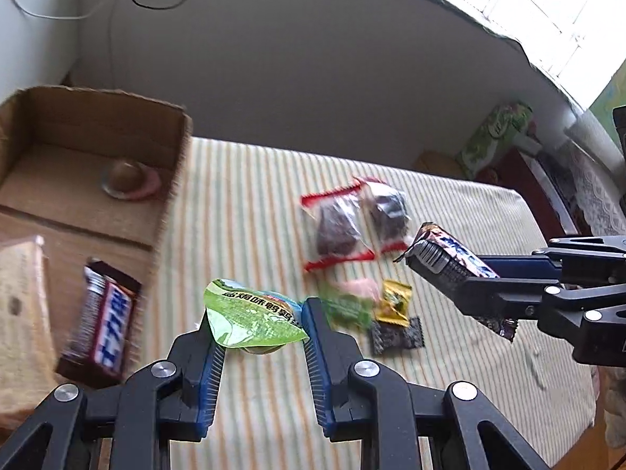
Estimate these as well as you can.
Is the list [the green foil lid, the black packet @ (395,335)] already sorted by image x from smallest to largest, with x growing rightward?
yes
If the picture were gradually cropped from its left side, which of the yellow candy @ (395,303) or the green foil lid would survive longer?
the yellow candy
